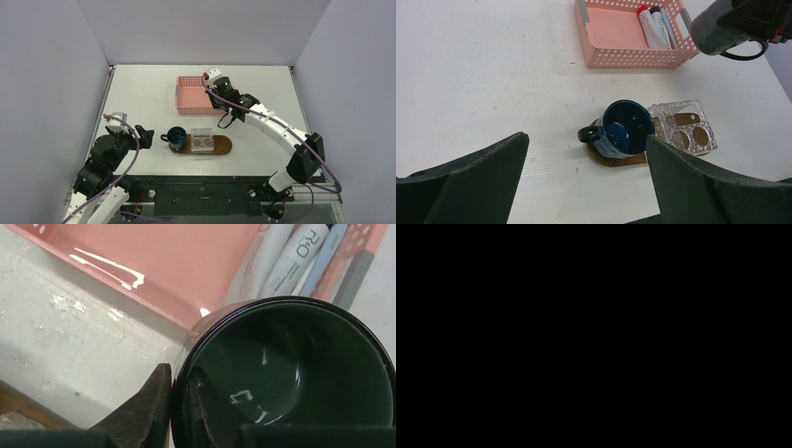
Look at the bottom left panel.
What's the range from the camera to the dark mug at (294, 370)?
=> 6.8 in, roughly.
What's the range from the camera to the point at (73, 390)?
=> 13.3 in, roughly.
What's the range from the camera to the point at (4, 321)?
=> 13.1 in, roughly.
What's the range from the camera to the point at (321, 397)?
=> 6.5 in, roughly.
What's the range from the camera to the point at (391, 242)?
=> 16.0 in, roughly.
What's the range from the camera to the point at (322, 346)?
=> 6.1 in, roughly.
